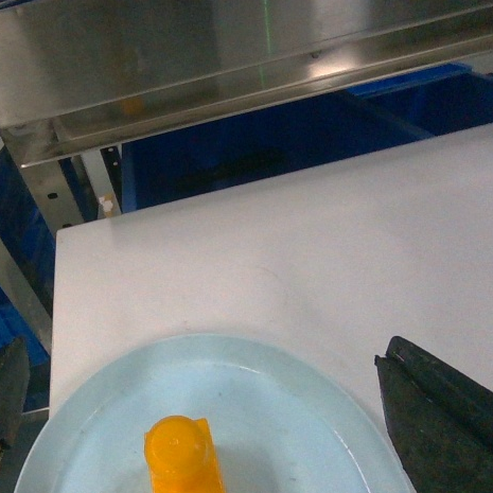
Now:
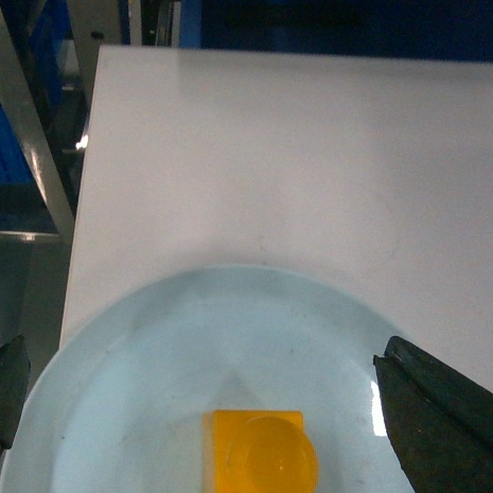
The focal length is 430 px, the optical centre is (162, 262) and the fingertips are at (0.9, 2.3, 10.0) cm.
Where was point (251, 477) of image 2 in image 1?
[157, 454]
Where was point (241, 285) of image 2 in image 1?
[171, 355]
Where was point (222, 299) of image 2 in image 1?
[160, 369]
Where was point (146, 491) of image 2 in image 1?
out of view
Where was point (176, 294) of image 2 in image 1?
[125, 374]
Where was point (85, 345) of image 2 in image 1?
[63, 427]
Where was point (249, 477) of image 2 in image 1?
[155, 455]
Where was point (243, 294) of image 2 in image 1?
[174, 361]
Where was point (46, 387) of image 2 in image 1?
[36, 463]
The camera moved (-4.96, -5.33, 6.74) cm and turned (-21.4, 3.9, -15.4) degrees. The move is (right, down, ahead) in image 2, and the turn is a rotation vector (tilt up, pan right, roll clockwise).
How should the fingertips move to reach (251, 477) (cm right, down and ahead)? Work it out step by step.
In image 1: (157, 454)
Lens distortion: small
With the camera's turn undone = (157, 454) rotated by (21.4, -3.9, 15.4) degrees = (103, 273)
Shift in y = 273 − 477 = -204 px
Pixels from centre = 273 − 262 = 11 px
Depth = (focal length × move down − pixels from centre × move ahead) ÷ shift = (430 × (-5.33) − 11 × 6.74) ÷ (-204) = (-2291.9 − 74.14) ÷ (-204) = -2366.04 ÷ (-204) = 11.6 cm
Right of the camera = (x − centre x) × depth ÷ focal length = (251 − 162) × 11.6 ÷ 430 = 2.4 cm
Down from the camera = (y − centre y) × depth ÷ focal length = (477 − 262) × 11.6 ÷ 430 = 5.8 cm
From the fingertips = (right, down, depth) − fingertips = (2.4, 5.8, 11.6) − (0.9, 2.3, 10.0) = (1.5, 3.5, 1.6) cm
Would closing now pinch that exact spot? no
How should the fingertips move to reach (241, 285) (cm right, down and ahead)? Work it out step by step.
In image 1: (171, 355)
Lens distortion: small
With the camera's turn undone = (171, 355) rotated by (21.4, -3.9, 15.4) degrees = (139, 189)
Shift in x = 139 − 241 = -102 px
Pixels from centre = 139 − 162 = -23 px
Depth = (focal length × move right − pixels from centre × move ahead) ÷ shift = (430 × (-4.96) − (-23) × 6.74) ÷ (-102) = (-2132.8 − (-155.02)) ÷ (-102) = -1977.78 ÷ (-102) = 19.4 cm
Right of the camera = (x − centre x) × depth ÷ focal length = (241 − 162) × 19.4 ÷ 430 = 3.6 cm
Down from the camera = (y − centre y) × depth ÷ focal length = (285 − 262) × 19.4 ÷ 430 = 1.0 cm
From the fingertips = (right, down, depth) − fingertips = (3.6, 1.0, 19.4) − (0.9, 2.3, 10.0) = (2.7, -1.3, 9.4) cm
Would closing now pinch that exact spot? no
